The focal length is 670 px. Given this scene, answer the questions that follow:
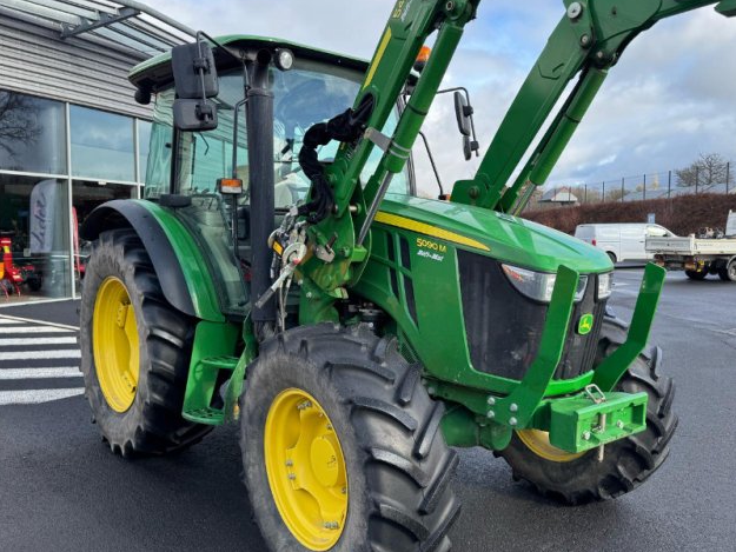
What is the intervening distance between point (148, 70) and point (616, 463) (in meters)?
3.72

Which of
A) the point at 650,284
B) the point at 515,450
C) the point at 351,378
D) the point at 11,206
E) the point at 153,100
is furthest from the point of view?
the point at 11,206

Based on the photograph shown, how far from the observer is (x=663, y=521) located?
360 cm

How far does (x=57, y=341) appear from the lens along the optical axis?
8.71 m

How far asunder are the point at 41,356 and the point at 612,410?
6.91 meters

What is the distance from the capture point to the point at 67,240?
12.8 m

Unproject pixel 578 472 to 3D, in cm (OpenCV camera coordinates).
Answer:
(113, 106, 360)

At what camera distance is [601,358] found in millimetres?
3415

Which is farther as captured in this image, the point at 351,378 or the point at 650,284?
the point at 650,284

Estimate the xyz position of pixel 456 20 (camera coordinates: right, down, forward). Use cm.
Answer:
(36, -105, 278)

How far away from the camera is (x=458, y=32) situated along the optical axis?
2816mm

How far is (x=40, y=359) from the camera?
761 cm

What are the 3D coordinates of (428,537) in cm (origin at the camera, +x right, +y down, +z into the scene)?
(22, 97, 249)

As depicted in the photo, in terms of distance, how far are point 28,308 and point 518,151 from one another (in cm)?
1067

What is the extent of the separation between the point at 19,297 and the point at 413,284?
11.3 metres

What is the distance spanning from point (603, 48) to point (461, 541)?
2.65 meters

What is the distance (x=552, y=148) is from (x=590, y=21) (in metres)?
0.69

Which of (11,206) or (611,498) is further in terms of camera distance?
(11,206)

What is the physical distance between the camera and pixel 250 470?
3073 mm

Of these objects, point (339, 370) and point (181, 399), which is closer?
point (339, 370)

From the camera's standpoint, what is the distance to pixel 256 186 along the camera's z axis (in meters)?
3.37

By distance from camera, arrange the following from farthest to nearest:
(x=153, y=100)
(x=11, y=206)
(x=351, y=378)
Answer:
(x=11, y=206) > (x=153, y=100) > (x=351, y=378)

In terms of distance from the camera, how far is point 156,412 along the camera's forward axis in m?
3.94
